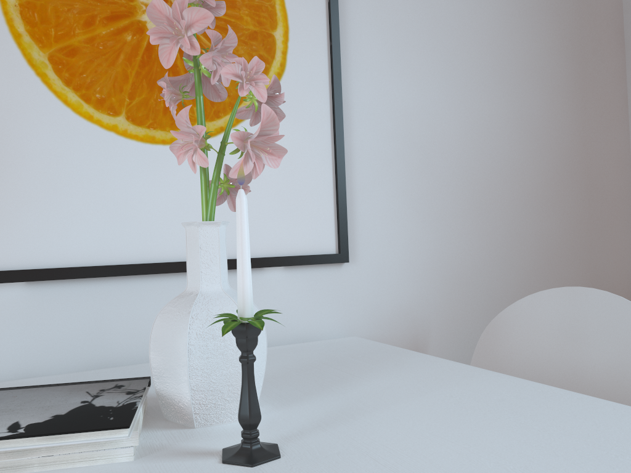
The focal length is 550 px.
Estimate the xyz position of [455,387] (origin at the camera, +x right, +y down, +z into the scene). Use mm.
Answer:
(218, 218, 760)

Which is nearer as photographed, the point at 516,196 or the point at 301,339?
the point at 301,339

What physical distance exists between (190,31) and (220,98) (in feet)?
0.35

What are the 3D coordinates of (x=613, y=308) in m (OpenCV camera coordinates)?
(0.59, 0.15, 1.03)

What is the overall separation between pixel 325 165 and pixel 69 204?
0.53 meters

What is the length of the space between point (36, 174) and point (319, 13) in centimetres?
69

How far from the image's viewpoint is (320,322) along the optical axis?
1197mm

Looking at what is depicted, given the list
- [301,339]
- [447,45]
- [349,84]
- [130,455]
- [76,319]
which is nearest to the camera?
[130,455]

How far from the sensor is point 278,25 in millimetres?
1169

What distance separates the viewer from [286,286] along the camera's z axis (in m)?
1.17

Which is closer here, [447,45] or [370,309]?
[370,309]

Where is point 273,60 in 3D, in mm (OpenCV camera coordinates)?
(-55, -361, 1160)

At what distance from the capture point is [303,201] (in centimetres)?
118

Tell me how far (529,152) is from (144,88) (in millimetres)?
1040

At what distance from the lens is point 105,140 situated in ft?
3.29

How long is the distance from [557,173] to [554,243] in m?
0.20

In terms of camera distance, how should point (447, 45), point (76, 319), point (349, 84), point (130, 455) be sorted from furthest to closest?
1. point (447, 45)
2. point (349, 84)
3. point (76, 319)
4. point (130, 455)

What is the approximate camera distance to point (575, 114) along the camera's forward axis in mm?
1593

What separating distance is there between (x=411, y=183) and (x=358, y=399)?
2.35ft

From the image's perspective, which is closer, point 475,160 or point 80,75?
point 80,75

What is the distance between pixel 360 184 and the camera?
4.13 feet

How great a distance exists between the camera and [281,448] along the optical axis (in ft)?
1.83

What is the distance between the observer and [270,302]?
1.15m
